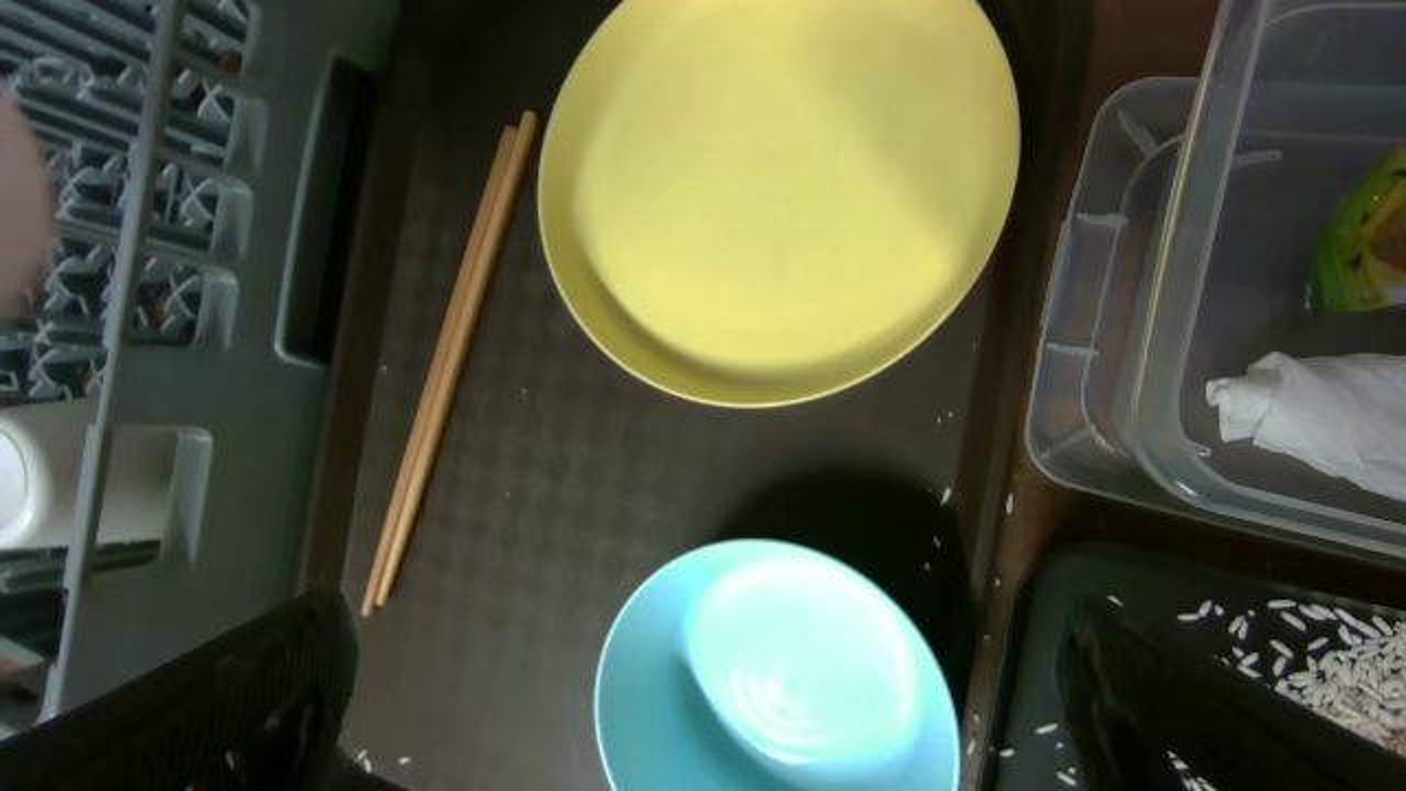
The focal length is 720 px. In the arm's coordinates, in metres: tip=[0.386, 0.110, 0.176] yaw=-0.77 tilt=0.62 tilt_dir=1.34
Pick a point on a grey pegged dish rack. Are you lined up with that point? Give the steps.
Grey pegged dish rack: pixel (179, 91)
Spot straight below the gripper: (867, 528)
Error right in the image ≈ -0.255 m
Error up in the image ≈ 0.171 m
Image right, in the arm's axes = (cos(yaw), sin(yaw)) = (cos(-0.77), sin(-0.77)) = (0.718, -0.696)
Image up, in the arm's axes = (-sin(yaw), cos(yaw)) = (0.696, 0.718)
Move = error right × image right + error up × image up = -0.255 × (0.718, -0.696) + 0.171 × (0.696, 0.718) = (-0.064, 0.300) m
Goal = tip + move = (0.386, 0.110) + (-0.064, 0.300) = (0.322, 0.410) m
Length of the move = √((-0.064)² + 0.300²) = 0.307 m
Lined up (within 0.02 m)? 0.307 ≥ 0.02, so no
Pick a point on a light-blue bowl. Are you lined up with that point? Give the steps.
Light-blue bowl: pixel (774, 684)
Spot straight below the gripper: (867, 528)
Error right in the image ≈ -0.036 m
Error up in the image ≈ -0.060 m
Image right, in the arm's axes = (cos(yaw), sin(yaw)) = (cos(-0.77), sin(-0.77)) = (0.718, -0.696)
Image up, in the arm's axes = (-sin(yaw), cos(yaw)) = (0.696, 0.718)
Move = error right × image right + error up × image up = -0.036 × (0.718, -0.696) + (-0.060) × (0.696, 0.718) = (-0.068, -0.018) m
Goal = tip + move = (0.386, 0.110) + (-0.068, -0.018) = (0.318, 0.092) m
Length of the move = √((-0.068)² + (-0.018)²) = 0.070 m
Lined up (within 0.02 m)? 0.070 ≥ 0.02, so no
